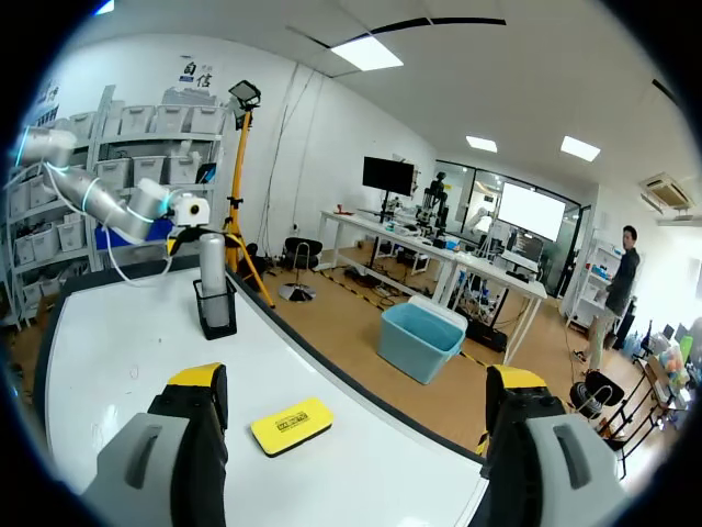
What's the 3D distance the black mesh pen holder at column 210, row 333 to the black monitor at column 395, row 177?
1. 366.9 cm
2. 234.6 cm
2
